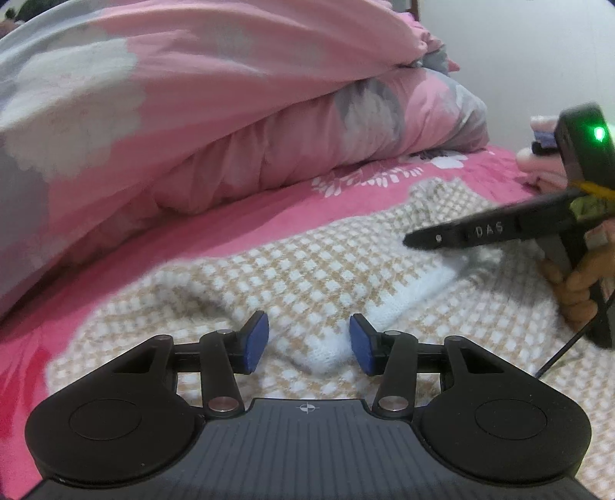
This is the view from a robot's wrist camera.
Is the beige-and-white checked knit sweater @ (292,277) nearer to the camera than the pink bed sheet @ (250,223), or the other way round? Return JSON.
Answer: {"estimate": "beige-and-white checked knit sweater"}
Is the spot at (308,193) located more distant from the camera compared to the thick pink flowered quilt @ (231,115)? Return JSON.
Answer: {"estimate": true}
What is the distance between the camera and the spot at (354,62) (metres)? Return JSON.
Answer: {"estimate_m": 0.331}
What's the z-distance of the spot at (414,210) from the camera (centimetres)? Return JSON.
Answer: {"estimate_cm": 25.5}
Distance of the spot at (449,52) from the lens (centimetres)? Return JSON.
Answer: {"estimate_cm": 130.6}
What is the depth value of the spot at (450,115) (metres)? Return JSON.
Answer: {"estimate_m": 0.489}
